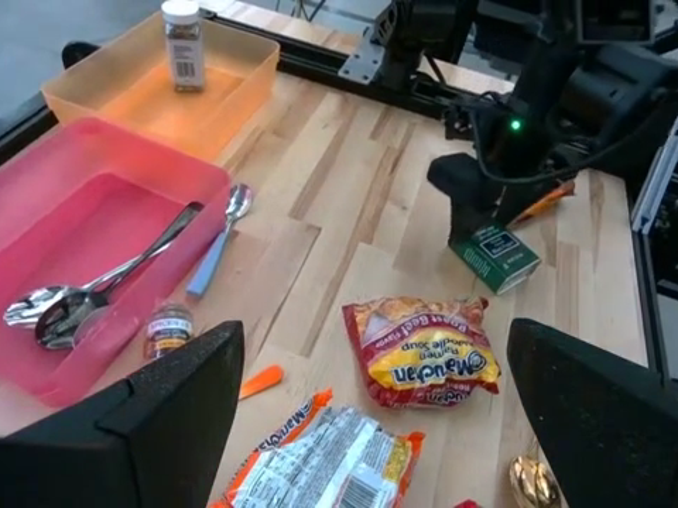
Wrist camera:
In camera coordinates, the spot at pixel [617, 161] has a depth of 651 millimetres.
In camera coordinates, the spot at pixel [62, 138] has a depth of 465 millimetres.
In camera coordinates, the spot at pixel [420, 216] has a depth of 549 millimetres.
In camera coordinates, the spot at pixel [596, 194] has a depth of 625 millimetres.
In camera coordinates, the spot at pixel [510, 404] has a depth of 410 millimetres.
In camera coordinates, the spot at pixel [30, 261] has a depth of 434 millimetres.
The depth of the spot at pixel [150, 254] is 447 millimetres.
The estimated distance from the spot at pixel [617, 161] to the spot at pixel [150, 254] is 631 millimetres.
